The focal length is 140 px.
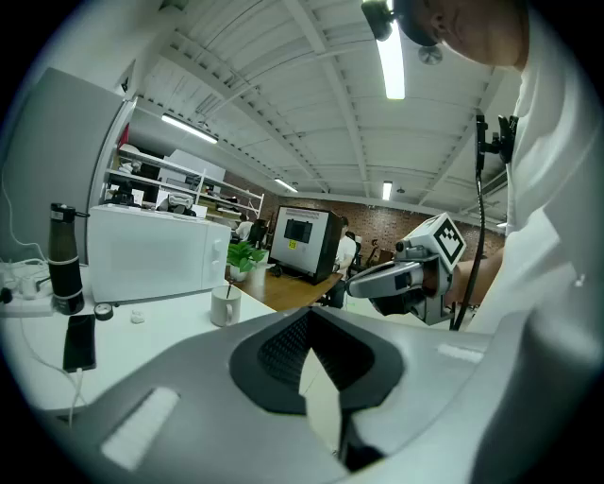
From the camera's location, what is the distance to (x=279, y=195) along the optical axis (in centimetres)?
558.1

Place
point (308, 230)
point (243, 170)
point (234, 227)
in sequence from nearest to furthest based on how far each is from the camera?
point (308, 230) < point (234, 227) < point (243, 170)

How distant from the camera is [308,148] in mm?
2948

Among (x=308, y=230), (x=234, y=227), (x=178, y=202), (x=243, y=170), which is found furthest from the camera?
(x=243, y=170)

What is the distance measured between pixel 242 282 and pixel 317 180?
414.9 cm

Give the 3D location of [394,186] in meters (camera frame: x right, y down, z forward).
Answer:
(2.655, -1.603, 3.652)

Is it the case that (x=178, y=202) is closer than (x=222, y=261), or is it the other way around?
(x=222, y=261)

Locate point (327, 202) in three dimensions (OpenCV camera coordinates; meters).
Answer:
(0.853, -1.415, 5.128)

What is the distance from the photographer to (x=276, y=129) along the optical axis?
7.832 ft

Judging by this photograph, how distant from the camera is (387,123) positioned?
64.71 inches

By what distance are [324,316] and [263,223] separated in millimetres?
3448

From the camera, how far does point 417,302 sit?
0.580 feet

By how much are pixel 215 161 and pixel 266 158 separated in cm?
144.5

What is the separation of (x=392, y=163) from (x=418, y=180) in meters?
0.985

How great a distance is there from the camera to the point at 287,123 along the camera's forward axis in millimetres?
2188

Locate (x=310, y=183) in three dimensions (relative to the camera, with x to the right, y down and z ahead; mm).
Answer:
(214, -2005, 4790)

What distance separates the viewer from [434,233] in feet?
0.510

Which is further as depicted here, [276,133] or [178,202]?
[276,133]

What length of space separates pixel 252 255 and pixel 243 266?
0.073 meters

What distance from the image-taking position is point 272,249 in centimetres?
106.8

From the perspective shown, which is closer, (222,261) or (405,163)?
(222,261)

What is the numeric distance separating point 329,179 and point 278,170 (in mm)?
1698

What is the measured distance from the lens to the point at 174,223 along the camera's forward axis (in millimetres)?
330
